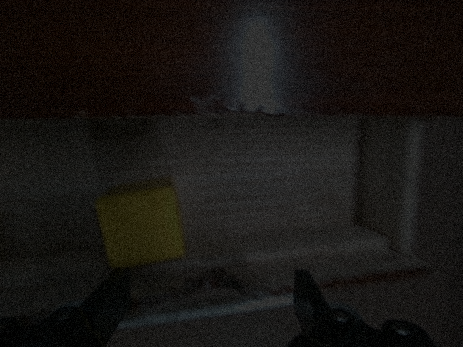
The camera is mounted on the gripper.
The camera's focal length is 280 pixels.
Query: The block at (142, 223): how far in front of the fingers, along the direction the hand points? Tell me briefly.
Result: Still 0.7 inches.
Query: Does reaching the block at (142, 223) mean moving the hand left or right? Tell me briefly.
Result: Looks like left.
